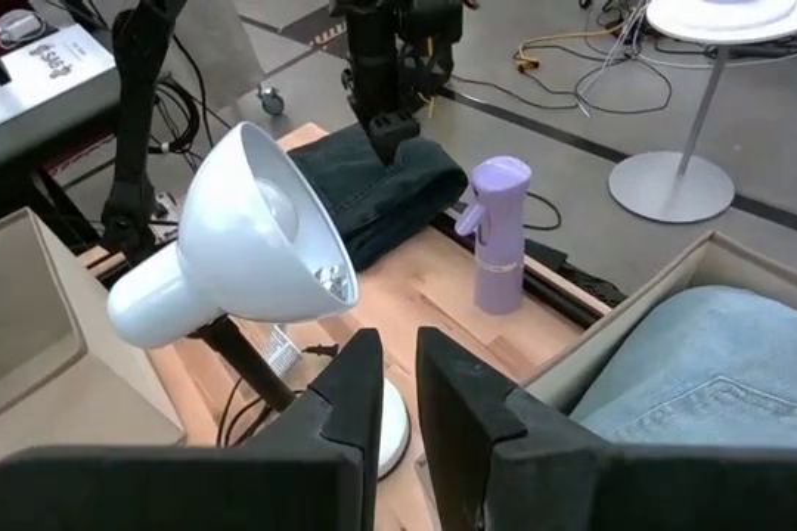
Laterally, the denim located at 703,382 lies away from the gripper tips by 21.0 cm right.
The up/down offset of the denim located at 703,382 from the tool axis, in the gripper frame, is 11.4 cm down.
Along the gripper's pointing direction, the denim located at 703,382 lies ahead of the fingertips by 15.3 cm.
